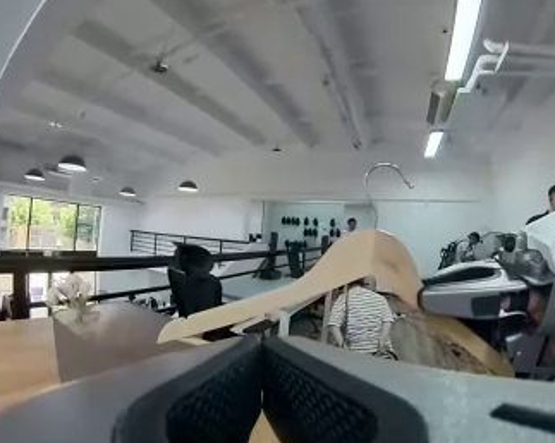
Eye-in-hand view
In camera coordinates, pixel [334, 95] has a depth of 12 feet.
From the lens, pixel [50, 220] is about 17 feet away.
distance from pixel [404, 26] to pixel [136, 50] is roughly 11 feet
Going straight from pixel [95, 84] to pixel [272, 196] covers 14 feet.
The direct distance between pixel [334, 95] and pixel [50, 220] works out to 23 feet.
Relative to the camera, pixel [95, 84] sits at a depth of 12 feet.
The depth at pixel [272, 196] is 20 feet.
